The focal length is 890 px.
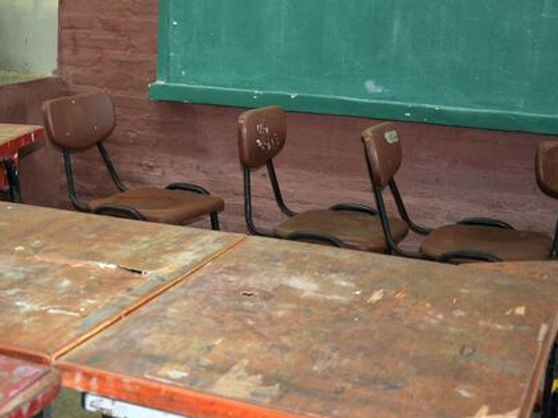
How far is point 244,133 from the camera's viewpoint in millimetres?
3135

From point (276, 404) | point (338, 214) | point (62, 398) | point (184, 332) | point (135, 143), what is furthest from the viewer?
point (135, 143)

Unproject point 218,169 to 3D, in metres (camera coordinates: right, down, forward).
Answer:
(-0.28, -0.18, 4.05)

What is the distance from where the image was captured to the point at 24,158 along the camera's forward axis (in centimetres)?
396

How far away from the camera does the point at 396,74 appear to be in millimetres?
3700

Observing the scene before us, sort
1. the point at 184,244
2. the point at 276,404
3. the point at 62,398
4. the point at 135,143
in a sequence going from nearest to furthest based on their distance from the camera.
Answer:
1. the point at 276,404
2. the point at 184,244
3. the point at 62,398
4. the point at 135,143

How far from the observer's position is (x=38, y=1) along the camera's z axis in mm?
4129

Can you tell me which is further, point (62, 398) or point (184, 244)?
point (62, 398)

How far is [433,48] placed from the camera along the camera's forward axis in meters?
3.63

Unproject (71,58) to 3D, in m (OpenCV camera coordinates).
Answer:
(-0.98, -0.71, 4.15)

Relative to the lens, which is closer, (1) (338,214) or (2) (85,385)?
(2) (85,385)

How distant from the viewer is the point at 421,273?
1.75 meters

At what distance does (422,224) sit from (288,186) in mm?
604

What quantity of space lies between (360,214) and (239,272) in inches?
72.3

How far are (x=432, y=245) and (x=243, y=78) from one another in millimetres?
1276

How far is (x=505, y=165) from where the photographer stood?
3670 millimetres

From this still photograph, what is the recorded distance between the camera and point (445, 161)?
3.74 meters

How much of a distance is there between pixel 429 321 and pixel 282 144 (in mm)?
2037

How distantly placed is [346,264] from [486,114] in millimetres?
2011

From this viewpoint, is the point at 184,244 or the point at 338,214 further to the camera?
the point at 338,214

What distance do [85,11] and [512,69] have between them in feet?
6.30

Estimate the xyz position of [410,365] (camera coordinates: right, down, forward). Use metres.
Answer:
(0.19, 0.22, 1.29)

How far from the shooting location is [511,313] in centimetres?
156
